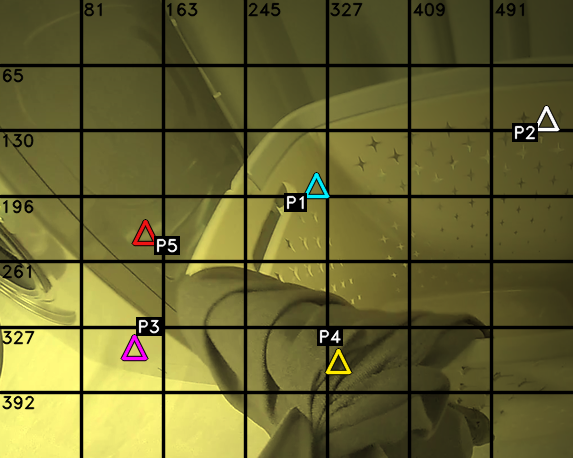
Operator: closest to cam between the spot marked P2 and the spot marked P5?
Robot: the spot marked P2
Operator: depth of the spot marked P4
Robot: 82 mm
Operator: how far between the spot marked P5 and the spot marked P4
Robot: 334 mm
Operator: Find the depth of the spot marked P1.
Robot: 326 mm
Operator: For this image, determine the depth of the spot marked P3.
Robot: 459 mm
